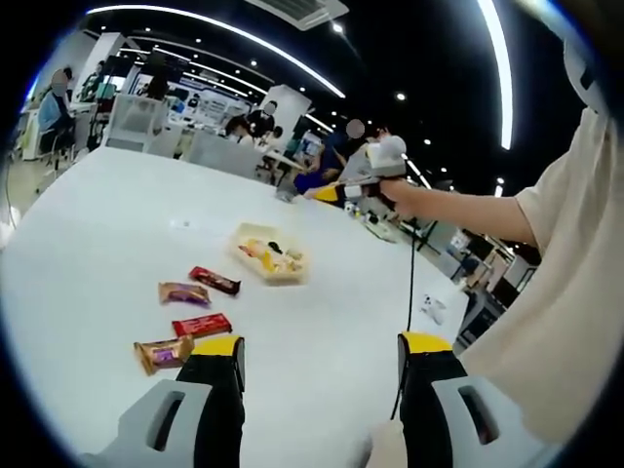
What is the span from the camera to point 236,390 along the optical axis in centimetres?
6.5

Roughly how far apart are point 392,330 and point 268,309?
0.330 meters

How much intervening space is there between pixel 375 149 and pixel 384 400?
456mm

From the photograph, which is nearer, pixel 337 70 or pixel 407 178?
pixel 407 178

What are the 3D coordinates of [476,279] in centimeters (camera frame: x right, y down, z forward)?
(372.6, 89.0, 372.9)

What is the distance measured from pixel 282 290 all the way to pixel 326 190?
8.78 inches

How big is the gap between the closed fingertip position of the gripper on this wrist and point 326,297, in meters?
0.363

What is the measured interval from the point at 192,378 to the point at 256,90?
20.747ft

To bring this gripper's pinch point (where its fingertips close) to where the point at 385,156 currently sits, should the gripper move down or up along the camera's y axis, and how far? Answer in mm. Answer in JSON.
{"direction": "up", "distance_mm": 205}

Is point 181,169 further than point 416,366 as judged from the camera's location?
Yes

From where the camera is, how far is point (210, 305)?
0.948ft

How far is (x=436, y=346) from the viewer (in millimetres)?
80

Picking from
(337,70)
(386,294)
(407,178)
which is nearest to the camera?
(407,178)

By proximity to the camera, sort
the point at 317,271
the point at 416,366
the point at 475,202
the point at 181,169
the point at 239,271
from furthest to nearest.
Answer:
the point at 181,169 > the point at 317,271 > the point at 239,271 > the point at 475,202 > the point at 416,366

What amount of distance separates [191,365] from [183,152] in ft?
8.894

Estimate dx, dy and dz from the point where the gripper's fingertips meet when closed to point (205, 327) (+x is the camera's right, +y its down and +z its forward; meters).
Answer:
(-0.152, 0.068, 0.114)

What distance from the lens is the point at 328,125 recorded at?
16.793 feet

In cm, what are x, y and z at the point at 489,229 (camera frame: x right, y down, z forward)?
(28.8, -1.9, 25.5)

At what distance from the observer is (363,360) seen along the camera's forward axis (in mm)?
343

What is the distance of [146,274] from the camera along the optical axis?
0.253 metres

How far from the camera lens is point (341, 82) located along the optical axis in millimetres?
3360

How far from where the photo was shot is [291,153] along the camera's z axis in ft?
12.336

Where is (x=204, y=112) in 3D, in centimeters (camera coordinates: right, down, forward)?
(-305.7, -348.8, 419.9)

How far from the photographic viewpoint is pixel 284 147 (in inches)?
149.96

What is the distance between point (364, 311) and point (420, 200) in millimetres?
309

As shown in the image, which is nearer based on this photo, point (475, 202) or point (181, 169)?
point (475, 202)

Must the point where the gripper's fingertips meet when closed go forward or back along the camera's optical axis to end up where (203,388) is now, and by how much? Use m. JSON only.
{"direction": "back", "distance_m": 0.070}
